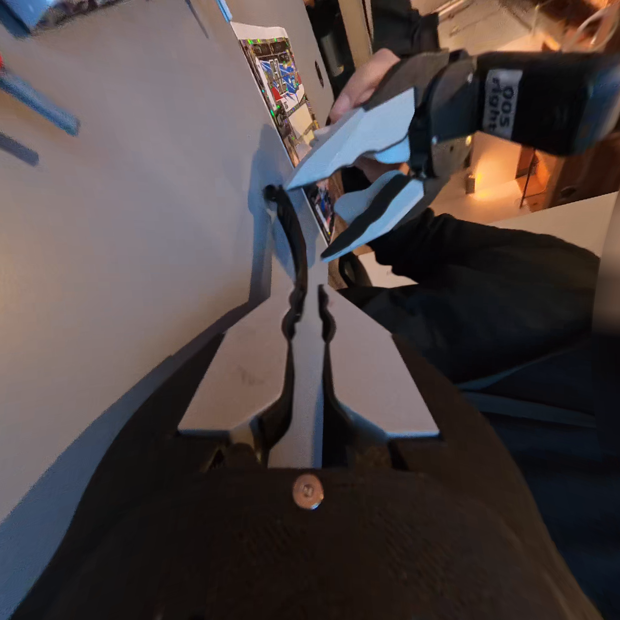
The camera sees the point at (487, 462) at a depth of 6 centimeters.
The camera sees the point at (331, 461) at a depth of 24 centimeters.
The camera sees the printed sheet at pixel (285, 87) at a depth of 27 centimeters.
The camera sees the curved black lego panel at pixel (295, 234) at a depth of 16 centimeters.
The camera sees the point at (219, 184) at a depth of 15 centimeters.
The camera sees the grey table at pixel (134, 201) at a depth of 10 centimeters.
